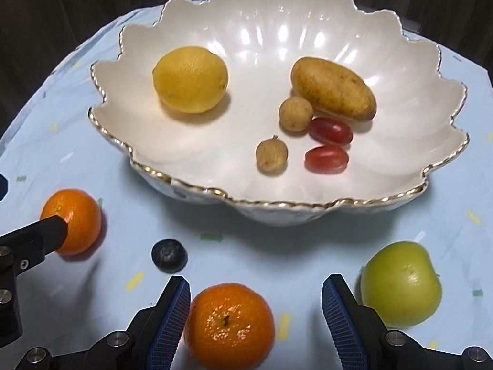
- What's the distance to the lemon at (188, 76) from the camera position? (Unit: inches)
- 7.6 inches
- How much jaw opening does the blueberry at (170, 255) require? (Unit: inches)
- 0.9 inches
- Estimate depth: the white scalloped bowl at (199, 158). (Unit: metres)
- 0.209 metres
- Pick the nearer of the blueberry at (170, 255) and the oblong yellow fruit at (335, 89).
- The blueberry
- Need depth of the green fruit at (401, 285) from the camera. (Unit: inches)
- 5.1 inches
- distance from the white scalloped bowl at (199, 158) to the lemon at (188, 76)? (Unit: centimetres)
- 6.1 centimetres
